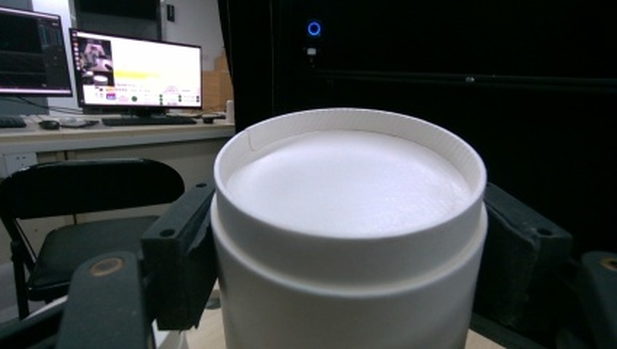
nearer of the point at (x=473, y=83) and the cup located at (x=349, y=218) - The cup located at (x=349, y=218).
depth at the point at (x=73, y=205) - 86.8 centimeters.
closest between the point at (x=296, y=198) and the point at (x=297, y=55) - The point at (x=296, y=198).
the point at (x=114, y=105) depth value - 163.1 centimeters.
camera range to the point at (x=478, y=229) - 7.0 centimeters.
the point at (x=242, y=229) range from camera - 6.4 centimeters.
